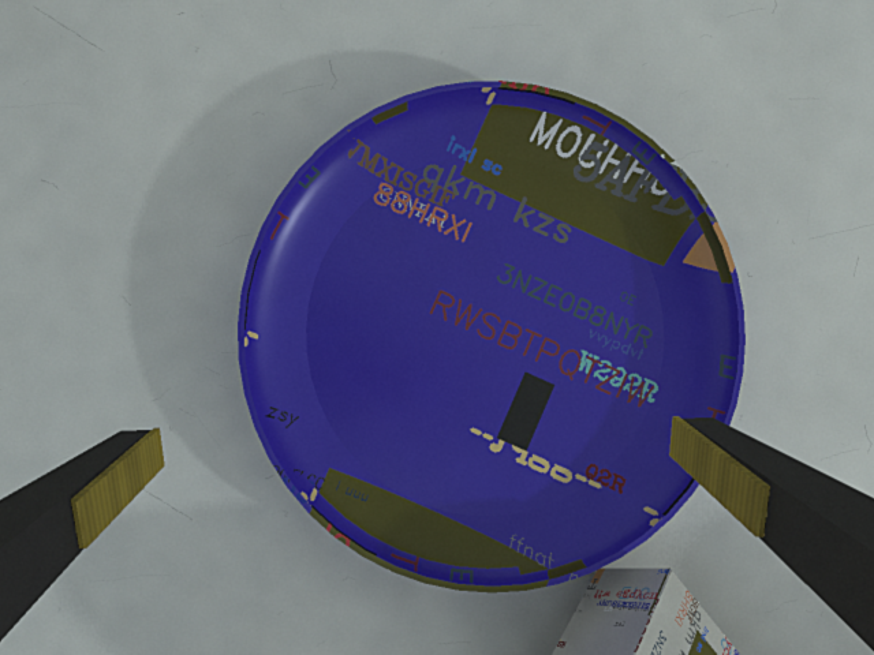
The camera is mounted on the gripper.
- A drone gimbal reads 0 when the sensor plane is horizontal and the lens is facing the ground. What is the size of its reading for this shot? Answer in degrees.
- Around 7°.
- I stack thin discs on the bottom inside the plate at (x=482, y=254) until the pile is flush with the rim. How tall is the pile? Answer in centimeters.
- Around 1.7cm.
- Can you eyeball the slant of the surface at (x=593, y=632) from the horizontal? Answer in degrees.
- Around 90°.
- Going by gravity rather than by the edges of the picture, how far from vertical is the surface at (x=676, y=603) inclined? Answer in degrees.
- Around 58°.
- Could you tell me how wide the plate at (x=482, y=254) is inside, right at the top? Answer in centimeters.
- Around 19.5cm.
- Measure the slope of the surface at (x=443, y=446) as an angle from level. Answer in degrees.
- Around 0°.
